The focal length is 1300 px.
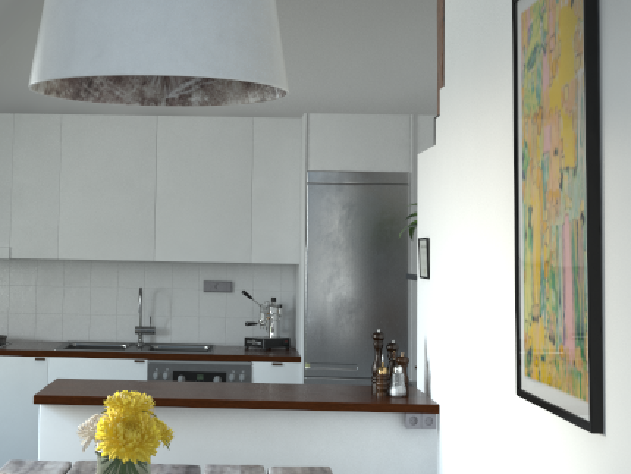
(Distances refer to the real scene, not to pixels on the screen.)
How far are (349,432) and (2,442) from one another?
2961 millimetres

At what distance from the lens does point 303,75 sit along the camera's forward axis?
857 cm

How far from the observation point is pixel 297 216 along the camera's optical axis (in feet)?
26.5

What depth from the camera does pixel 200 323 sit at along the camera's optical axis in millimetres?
8503

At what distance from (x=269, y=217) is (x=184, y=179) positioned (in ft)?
1.90

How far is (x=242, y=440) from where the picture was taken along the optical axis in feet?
18.0

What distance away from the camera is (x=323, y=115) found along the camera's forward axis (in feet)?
25.6

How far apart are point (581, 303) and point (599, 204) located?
0.25 metres

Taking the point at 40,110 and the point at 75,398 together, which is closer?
the point at 75,398

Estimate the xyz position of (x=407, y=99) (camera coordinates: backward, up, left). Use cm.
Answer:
(-861, 91, -60)

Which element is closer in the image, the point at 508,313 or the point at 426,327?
the point at 508,313

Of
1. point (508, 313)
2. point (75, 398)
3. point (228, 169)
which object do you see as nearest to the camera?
point (508, 313)

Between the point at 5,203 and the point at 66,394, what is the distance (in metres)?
2.80

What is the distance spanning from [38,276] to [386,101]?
2.56 metres

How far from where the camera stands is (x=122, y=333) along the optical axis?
27.8ft

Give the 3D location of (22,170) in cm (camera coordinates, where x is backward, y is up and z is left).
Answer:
(-799, 41, 182)

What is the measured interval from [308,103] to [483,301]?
4.19 metres

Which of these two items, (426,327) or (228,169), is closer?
(426,327)

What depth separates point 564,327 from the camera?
3391mm

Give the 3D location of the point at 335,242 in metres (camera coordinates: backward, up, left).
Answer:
(-7.79, -0.03, -0.11)

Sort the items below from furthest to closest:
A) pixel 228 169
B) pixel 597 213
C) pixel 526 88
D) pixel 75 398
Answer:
pixel 228 169
pixel 75 398
pixel 526 88
pixel 597 213

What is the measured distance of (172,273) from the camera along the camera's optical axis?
8500 millimetres

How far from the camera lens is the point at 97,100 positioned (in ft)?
12.2
